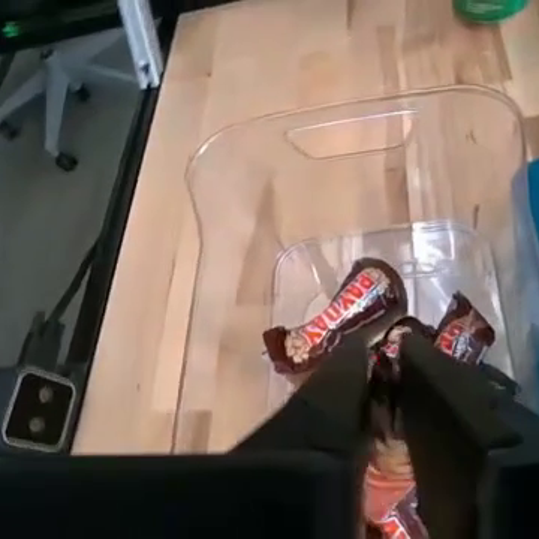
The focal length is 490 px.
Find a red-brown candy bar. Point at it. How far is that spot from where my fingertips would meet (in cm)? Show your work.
Where the fingertips would meet: pixel (388, 352), depth ≈ 10.9 cm
Red-brown candy bar: pixel (370, 297), depth ≈ 28.5 cm
Ahead = object depth − fingertip depth = 28.5 − 10.9 = 17.6 cm
Right of the fingertips ≈ 0.6 cm
Down from the fingertips ≈ -0.2 cm
Straight-line distance = √(ahead² + right² + down²) = √(17.6² + 0.6² + (-0.2)²) = 17.6 cm
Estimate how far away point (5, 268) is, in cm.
157.1
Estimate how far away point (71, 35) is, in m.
0.55
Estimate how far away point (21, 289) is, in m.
1.51
